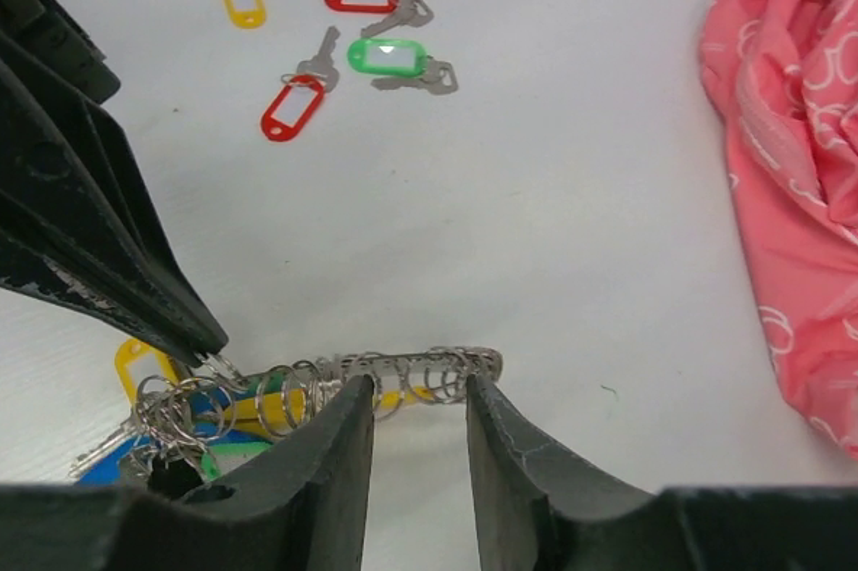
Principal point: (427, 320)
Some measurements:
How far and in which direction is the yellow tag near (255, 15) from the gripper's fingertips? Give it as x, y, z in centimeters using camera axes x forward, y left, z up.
(19.9, 10.5, 20.7)
